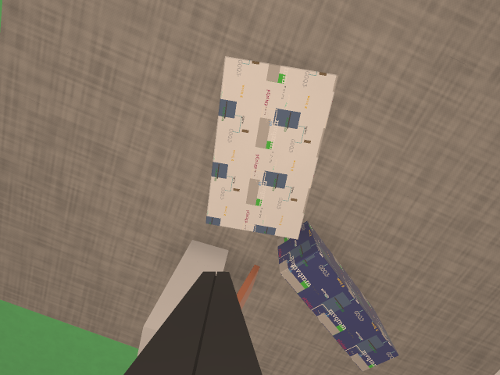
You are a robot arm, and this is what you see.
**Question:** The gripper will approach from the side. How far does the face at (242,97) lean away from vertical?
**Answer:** 90 deg

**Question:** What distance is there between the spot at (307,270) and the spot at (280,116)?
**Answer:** 0.15 m

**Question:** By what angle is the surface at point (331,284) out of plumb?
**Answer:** 90 deg

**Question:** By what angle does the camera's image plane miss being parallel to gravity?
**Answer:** 72 deg

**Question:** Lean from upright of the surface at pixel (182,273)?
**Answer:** 0 deg

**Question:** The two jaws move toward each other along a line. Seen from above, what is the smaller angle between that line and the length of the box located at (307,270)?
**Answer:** 51 deg

